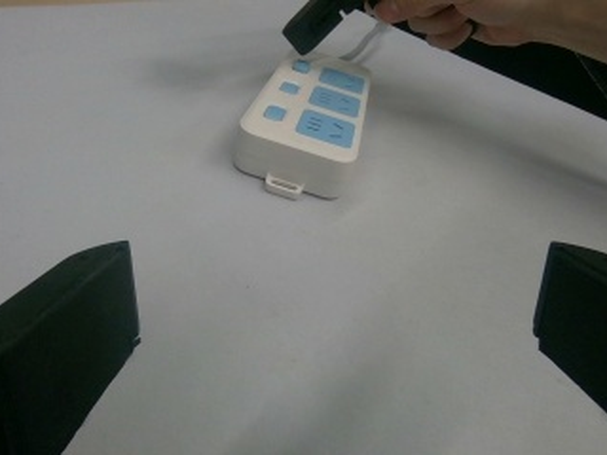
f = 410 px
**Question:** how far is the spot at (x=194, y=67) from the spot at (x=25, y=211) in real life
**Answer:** about 8.1 inches

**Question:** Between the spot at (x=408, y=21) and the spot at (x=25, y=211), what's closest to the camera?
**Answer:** the spot at (x=25, y=211)

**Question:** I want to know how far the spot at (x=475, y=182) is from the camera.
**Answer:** about 12.2 inches

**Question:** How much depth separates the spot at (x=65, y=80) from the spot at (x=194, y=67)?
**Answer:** about 2.5 inches

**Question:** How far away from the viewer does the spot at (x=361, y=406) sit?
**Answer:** about 6.1 inches

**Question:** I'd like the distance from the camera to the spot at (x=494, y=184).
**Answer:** about 12.4 inches

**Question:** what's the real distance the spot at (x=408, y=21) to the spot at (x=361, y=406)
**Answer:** about 11.2 inches

